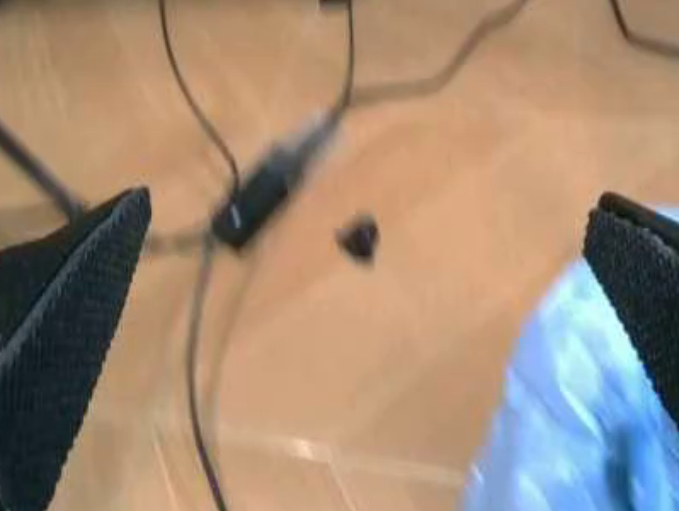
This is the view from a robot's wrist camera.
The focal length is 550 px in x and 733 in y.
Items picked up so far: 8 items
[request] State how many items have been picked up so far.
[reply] 8 items
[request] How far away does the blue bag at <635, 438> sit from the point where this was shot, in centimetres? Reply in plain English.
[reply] The photo places the blue bag at <635, 438> at a depth of 24.8 cm.
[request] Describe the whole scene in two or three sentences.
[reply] Two dark, ridged gripper fingers reach in from the left and right edges over a tan surface. Thin dark cables run across it, one meeting a blurry black and grey elongated object, and a small dark lump lies near the middle. A shiny, light blue, plastic-looking item is at the lower right.
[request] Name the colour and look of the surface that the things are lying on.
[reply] Tan, smooth and slightly shiny
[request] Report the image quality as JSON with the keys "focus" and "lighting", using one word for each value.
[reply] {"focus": "blurry", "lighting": "bright"}
